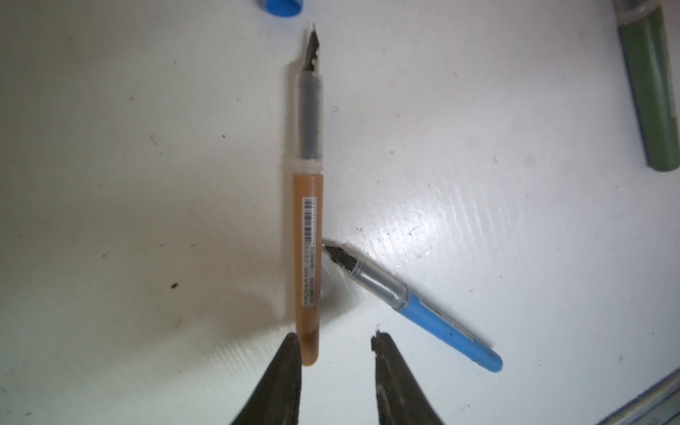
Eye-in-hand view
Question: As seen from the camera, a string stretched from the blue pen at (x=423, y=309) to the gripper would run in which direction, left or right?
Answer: left

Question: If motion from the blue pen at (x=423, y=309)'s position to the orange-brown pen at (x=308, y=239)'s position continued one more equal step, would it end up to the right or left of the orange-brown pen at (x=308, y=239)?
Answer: left

